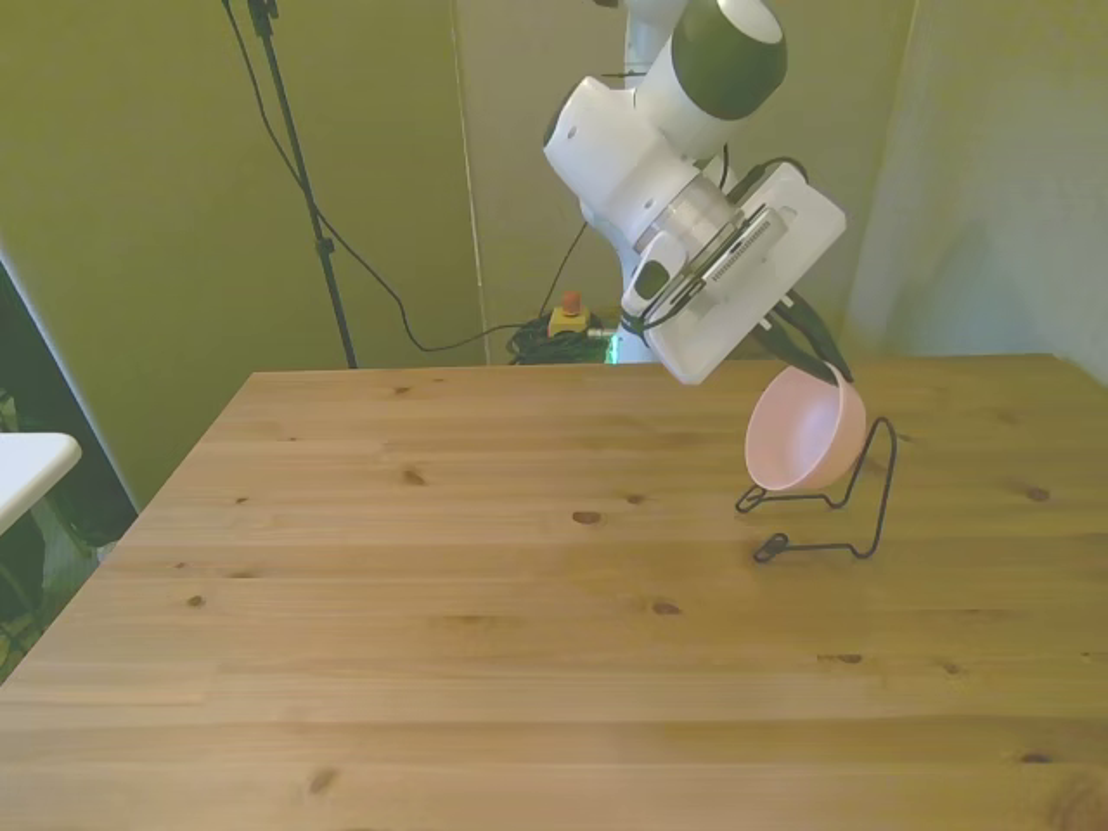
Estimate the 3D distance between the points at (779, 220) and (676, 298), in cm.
11.2
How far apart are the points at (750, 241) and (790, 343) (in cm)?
9.5
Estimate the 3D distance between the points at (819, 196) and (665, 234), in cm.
13.8
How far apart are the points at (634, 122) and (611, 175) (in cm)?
4.9
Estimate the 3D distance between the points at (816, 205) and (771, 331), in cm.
11.2
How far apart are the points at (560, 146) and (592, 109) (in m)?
0.039
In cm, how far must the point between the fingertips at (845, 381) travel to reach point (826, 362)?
2.9
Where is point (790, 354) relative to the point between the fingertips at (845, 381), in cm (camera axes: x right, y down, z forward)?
-5.3, -2.4, -1.1
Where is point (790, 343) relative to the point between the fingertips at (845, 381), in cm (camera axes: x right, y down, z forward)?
-5.3, -3.3, -1.2
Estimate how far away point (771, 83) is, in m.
0.552
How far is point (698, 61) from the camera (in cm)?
53.9
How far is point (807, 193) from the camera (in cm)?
58.4
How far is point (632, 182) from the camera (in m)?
0.568
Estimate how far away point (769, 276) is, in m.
0.591
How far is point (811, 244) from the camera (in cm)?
58.8
